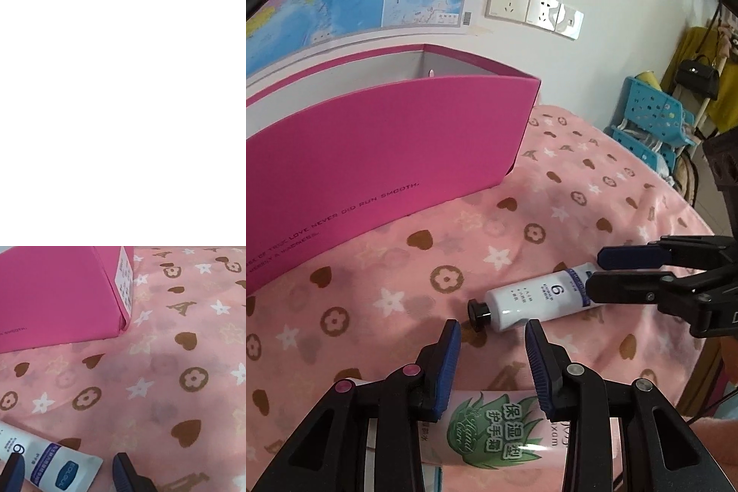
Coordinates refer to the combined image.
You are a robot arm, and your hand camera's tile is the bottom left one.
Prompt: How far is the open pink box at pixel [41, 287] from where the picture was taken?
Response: 0.152 m

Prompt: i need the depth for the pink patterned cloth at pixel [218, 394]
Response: 0.134 m

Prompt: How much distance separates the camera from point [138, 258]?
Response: 0.291 m

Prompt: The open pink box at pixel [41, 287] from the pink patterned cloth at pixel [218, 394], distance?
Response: 0.146 m

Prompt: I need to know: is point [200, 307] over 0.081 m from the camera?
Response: yep

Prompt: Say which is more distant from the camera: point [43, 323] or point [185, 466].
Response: point [43, 323]

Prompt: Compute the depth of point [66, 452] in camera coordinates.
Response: 0.120 m

